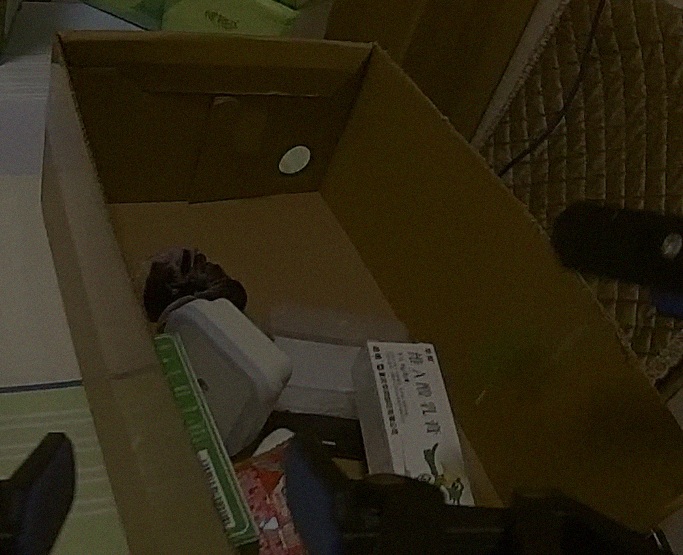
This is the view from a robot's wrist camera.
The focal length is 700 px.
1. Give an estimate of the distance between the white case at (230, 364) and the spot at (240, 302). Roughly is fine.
7 centimeters.
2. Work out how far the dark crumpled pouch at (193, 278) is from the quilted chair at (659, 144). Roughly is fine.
60 centimeters.
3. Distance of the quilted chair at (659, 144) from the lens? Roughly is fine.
74 centimeters.
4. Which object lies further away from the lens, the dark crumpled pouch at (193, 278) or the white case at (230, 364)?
The dark crumpled pouch.
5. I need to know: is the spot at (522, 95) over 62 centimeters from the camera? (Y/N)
Y.
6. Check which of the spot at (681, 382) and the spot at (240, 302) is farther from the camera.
The spot at (681, 382).
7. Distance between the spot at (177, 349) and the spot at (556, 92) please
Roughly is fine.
70 centimeters.
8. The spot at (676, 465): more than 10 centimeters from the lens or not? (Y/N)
Y.
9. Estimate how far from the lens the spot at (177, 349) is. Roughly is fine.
30 centimeters.
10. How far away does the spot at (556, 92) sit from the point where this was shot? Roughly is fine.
84 centimeters.
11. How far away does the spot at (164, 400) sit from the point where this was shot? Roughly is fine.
21 centimeters.
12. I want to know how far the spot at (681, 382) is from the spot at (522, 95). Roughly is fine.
42 centimeters.
